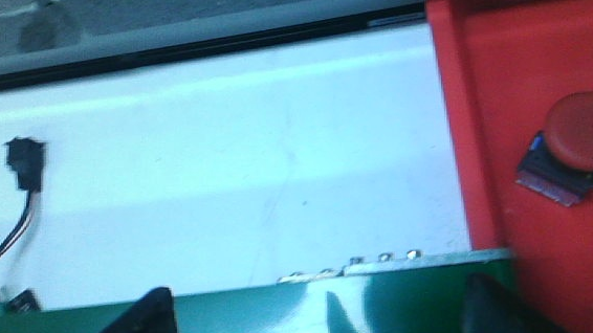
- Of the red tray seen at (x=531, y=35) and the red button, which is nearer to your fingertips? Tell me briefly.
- I'd say the red button.
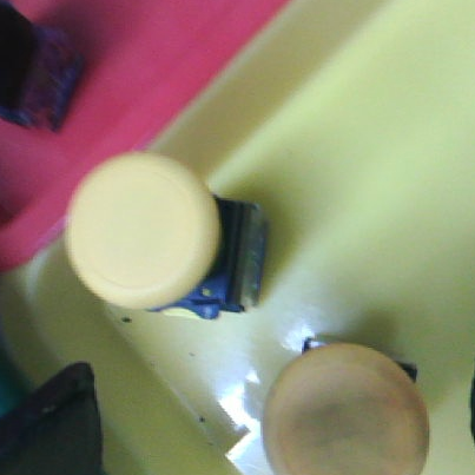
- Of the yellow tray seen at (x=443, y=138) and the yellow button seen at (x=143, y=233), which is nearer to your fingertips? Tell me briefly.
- I'd say the yellow button.
